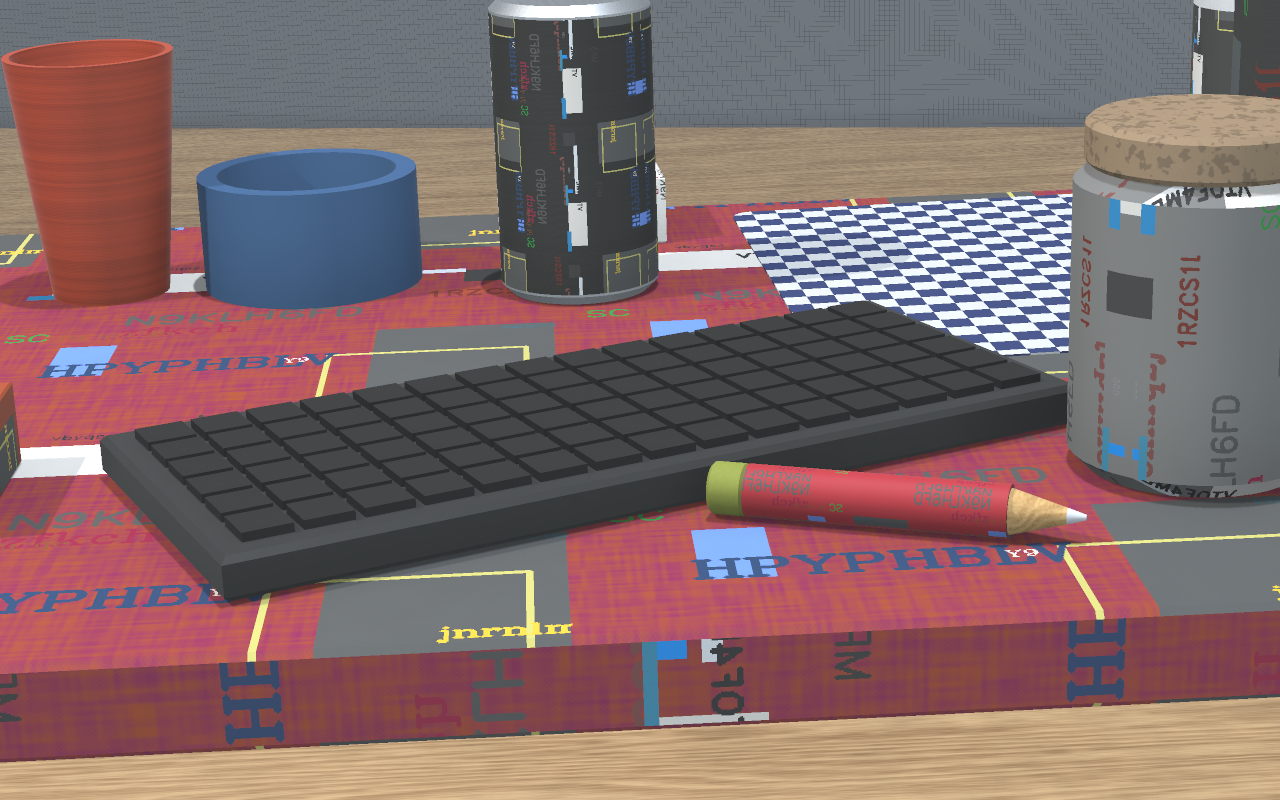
Query: Answer this for the image: the keyboard at (560,441) closer to the camera than the spot at (345,183)?
Result: yes
Query: Let me know the depth of the spot at (825,353). Give it in inches.
Result: 32.8 inches
Query: How far off is the cup at (98,163) from whoever took this picture in inches?
Result: 38.1 inches
Query: The can at (574,148) or the spot at (1153,716): which one is nearer the camera?
Result: the can at (574,148)
Query: Estimate how far from the lens the spot at (1189,399) is. Give it in inches.
Result: 28.3 inches
Query: Which is nearest the camera out of the spot at (362,519) and the spot at (1083,733)?
Result: the spot at (362,519)
Query: Tell me how far it is between the cup at (98,163) and the keyboard at (560,441). Give it in inches.
Result: 12.2 inches
